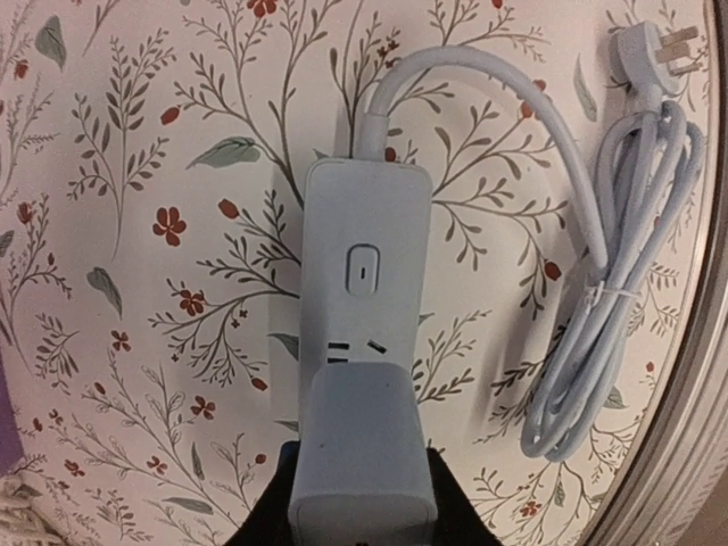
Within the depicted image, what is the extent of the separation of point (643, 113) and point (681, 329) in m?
0.137

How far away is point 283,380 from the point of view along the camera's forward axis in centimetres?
17.6

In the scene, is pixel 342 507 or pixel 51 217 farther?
pixel 51 217

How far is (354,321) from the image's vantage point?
139 millimetres

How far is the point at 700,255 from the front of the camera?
0.169 meters

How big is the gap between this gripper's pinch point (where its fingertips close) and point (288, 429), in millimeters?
102

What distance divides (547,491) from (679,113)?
231 millimetres

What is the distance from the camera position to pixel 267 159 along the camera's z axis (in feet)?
0.493

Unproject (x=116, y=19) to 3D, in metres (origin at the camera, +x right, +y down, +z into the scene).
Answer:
(-0.113, -0.115, 0.129)

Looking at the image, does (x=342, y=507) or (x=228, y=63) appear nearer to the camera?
(x=342, y=507)

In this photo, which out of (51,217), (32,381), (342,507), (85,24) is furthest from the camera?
(32,381)

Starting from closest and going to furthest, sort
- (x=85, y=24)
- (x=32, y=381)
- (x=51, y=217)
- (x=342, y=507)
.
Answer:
(x=342, y=507) → (x=85, y=24) → (x=51, y=217) → (x=32, y=381)

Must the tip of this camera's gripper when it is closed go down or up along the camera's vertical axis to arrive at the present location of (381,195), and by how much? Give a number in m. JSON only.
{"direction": "up", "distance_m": 0.077}

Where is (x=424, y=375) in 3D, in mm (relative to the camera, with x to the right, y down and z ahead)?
(30, 51, 177)

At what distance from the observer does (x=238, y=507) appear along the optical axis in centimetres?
19.9

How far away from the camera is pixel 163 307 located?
0.540 feet

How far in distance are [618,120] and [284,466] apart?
19.2 centimetres

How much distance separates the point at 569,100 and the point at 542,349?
120mm

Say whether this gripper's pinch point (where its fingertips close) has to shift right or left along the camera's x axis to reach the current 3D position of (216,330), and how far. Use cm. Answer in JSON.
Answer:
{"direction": "left", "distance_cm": 6.7}

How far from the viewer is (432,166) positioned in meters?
0.153

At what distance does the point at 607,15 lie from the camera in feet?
0.444

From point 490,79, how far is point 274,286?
128mm

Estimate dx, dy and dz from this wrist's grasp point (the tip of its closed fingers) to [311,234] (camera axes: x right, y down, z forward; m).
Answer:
(-0.017, -0.064, 0.039)

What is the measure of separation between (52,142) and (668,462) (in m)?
0.451

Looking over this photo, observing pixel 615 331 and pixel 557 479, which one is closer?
pixel 615 331

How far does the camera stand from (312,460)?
0.066m

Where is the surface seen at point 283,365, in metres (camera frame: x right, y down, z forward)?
(-0.036, 0.045, 0.174)
